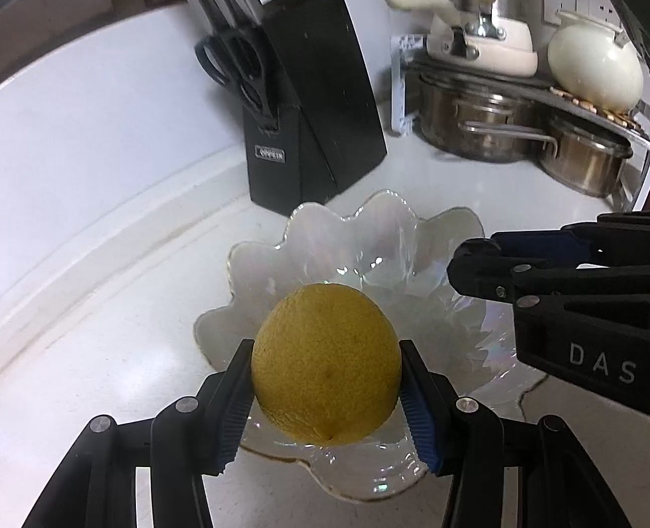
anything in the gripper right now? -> Yes, it's holding a round yellow fruit that looks like a lemon.
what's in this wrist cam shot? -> A black gripper has a round yellow fruit between its fingers above a scalloped, iridescent glass bowl on a white counter, with a black knife block and pots behind.
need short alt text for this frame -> Gripper holding yellow fruit over glass bowl
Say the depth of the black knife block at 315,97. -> about 9.7 inches
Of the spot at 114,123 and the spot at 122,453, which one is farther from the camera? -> the spot at 114,123
